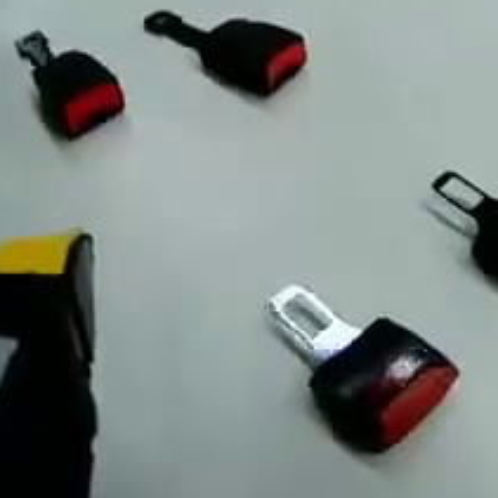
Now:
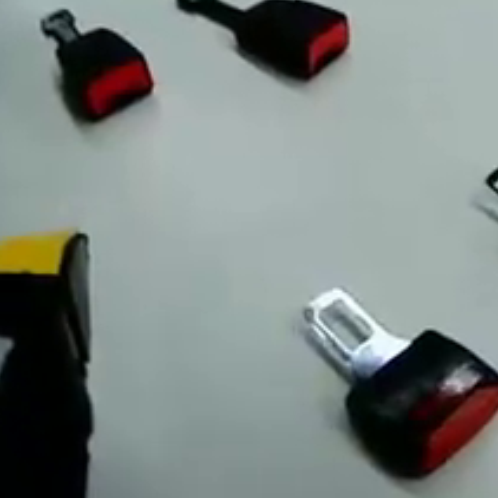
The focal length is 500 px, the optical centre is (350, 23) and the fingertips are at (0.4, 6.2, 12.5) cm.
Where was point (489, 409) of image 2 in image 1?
[439, 389]
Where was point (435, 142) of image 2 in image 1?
[385, 153]
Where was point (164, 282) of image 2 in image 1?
[139, 287]
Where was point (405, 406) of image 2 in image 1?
[362, 387]
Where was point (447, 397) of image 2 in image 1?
[399, 378]
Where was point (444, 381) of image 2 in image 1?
[396, 362]
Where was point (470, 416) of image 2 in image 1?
[421, 395]
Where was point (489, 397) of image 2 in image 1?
[437, 377]
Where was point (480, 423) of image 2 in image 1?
[431, 402]
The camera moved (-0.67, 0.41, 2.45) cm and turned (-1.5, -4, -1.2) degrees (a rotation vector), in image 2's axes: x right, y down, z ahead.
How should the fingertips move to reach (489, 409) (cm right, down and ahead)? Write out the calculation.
Same point in image 1: (439, 389)
Lens distortion: too large to triangulate
Depth by eye ≈ 13.5 cm
Right of the camera ≈ 5.0 cm
Down from the camera ≈ 13.9 cm
From the fingertips = (right, down, depth) − fingertips = (5.0, 13.9, 13.5) − (0.4, 6.2, 12.5) = (4.6, 7.7, 1.0) cm
If I closed now, would that point be between the fingertips? no
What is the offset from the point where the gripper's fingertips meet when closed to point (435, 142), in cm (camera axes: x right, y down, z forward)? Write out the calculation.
Same point in image 1: (385, 153)
Lens distortion: too large to triangulate
Depth by eye ≈ 28.3 cm
Right of the camera ≈ 4.9 cm
Down from the camera ≈ 7.0 cm
From the fingertips = (right, down, depth) − fingertips = (4.9, 7.0, 28.3) − (0.4, 6.2, 12.5) = (4.5, 0.8, 15.8) cm
If I closed now, would that point be between the fingertips? no
